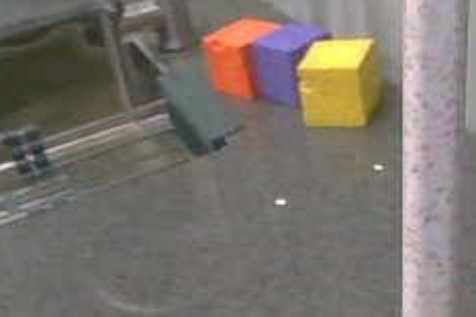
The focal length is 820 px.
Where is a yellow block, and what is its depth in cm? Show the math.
Position in the image: (336, 70)
Endpoints: (340, 39), (340, 125)
Apparent size = 125 − 39 = 86 px
Actual size ≈ 8.4 cm
Distance = focal length × actual size ÷ apparent size = 820 × 8.4 ÷ 86 = 80.1 cm
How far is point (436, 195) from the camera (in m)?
0.087
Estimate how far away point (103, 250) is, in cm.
65.7
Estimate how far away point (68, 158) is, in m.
0.871
